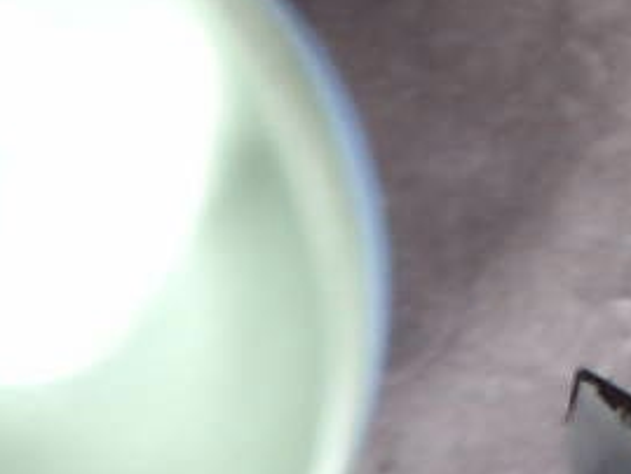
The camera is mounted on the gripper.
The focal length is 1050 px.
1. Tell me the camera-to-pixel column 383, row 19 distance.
approx. 8.0 in
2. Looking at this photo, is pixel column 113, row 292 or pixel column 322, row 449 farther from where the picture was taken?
pixel column 113, row 292
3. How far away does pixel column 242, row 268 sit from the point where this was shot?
approx. 7.6 in
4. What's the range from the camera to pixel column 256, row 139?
approx. 7.4 in
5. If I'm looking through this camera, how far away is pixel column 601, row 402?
approx. 4.9 in
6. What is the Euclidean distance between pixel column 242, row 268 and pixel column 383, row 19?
approx. 2.2 in
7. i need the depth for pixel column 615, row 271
approx. 8.0 in
